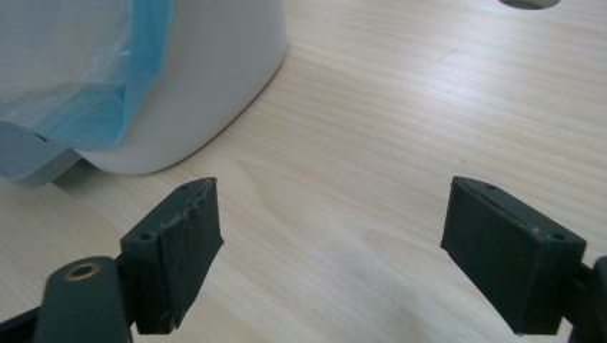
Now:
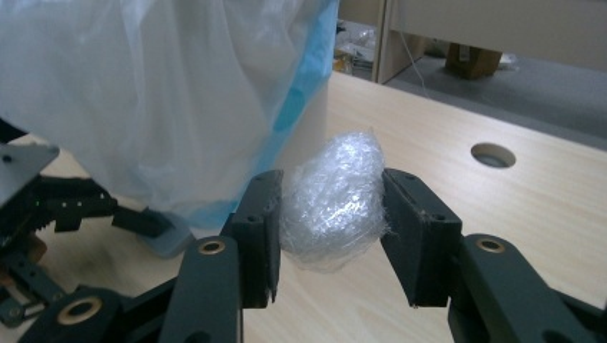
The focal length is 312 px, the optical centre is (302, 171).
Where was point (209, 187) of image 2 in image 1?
[42, 55]
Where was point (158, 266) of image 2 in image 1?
[48, 222]
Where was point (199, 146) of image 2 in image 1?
out of view
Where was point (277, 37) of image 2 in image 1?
out of view
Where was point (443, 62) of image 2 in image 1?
out of view
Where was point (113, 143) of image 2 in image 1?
out of view
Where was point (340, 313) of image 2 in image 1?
[336, 245]
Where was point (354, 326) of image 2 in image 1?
[361, 260]
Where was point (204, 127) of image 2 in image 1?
out of view
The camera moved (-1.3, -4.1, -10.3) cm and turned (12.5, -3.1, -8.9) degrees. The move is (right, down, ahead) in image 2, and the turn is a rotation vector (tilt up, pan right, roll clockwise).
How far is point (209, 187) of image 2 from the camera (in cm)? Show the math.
Same point in image 1: (42, 55)
Lens distortion: small
With the camera's turn undone = (42, 55) rotated by (-12.5, 3.1, 8.9) degrees = (98, 98)
Disparity in x = 98 − 209 = -111 px
Pixels from centre = 98 − 302 = -204 px
Depth = (focal length × move right − pixels from centre × move ahead) / disparity = (312 × (-1.3) − (-204) × (-10.3)) / (-111) = (-405.6 − 2101.2) / (-111) = -2506.8 / (-111) = 22.6 cm
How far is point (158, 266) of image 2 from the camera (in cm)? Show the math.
Same point in image 1: (48, 222)
Lens distortion: small
With the camera's turn undone = (48, 222) rotated by (-12.5, 3.1, 8.9) degrees = (54, 251)
Disparity in x = 54 − 158 = -104 px
Pixels from centre = 54 − 302 = -248 px
Depth = (focal length × move right − pixels from centre × move ahead) / disparity = (312 × (-1.3) − (-248) × (-10.3)) / (-104) = (-405.6 − 2554.4) / (-104) = -2960 / (-104) = 28.5 cm
